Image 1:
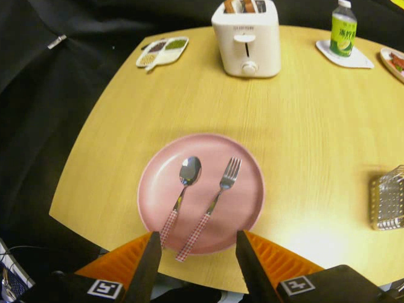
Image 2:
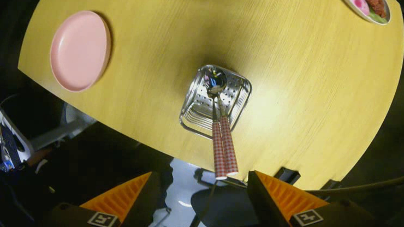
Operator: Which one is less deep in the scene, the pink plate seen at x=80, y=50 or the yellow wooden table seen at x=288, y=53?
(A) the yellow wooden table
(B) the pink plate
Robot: (A)
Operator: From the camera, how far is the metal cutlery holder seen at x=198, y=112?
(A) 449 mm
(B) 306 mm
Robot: (B)
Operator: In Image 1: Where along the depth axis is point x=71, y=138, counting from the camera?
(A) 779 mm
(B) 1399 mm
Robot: (A)
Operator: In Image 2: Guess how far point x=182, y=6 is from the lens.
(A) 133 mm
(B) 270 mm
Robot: (B)
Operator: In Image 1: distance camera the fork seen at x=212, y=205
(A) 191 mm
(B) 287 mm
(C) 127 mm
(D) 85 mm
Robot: (B)
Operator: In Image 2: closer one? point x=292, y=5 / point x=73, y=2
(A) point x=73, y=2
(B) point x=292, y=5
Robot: (B)
